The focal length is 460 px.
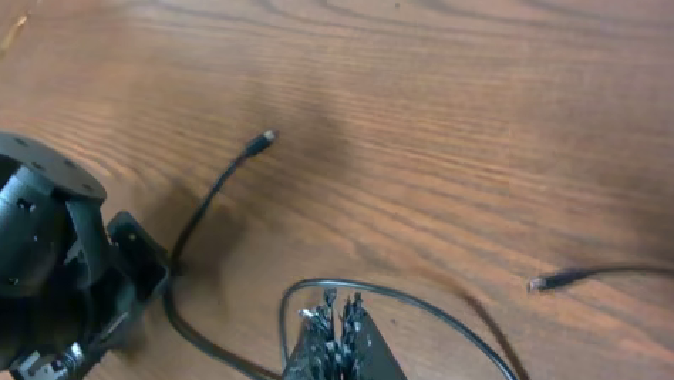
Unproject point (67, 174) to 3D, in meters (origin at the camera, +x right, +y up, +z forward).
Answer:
(-0.131, 0.008, 0.219)

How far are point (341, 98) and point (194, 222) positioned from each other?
171 millimetres

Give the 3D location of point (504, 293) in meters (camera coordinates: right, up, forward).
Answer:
(0.101, -0.063, 0.281)

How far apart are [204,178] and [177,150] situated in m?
0.058

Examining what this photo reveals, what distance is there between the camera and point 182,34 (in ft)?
1.811

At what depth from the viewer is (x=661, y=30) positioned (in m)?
0.309

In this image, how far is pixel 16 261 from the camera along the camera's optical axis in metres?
0.199

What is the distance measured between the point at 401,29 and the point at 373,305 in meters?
0.241

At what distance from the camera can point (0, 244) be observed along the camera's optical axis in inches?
7.62

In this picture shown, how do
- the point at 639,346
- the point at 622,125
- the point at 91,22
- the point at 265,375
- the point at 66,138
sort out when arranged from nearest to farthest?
1. the point at 639,346
2. the point at 622,125
3. the point at 265,375
4. the point at 66,138
5. the point at 91,22

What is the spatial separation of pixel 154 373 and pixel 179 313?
0.161 feet

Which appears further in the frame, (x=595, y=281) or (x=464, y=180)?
(x=464, y=180)

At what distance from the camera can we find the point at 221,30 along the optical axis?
1.706 feet

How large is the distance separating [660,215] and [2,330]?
0.351 meters

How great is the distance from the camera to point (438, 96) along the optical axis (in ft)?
1.184

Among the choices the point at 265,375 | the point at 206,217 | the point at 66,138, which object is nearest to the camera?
the point at 265,375

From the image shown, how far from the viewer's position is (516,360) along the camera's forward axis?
26.4 cm

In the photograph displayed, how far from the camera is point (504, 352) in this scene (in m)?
0.268

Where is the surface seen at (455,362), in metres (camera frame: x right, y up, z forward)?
(0.071, -0.102, 0.276)

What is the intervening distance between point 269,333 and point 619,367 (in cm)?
21.7

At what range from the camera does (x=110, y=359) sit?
38.7 centimetres

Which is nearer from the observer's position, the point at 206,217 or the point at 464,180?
the point at 464,180

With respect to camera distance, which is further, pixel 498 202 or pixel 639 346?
pixel 498 202
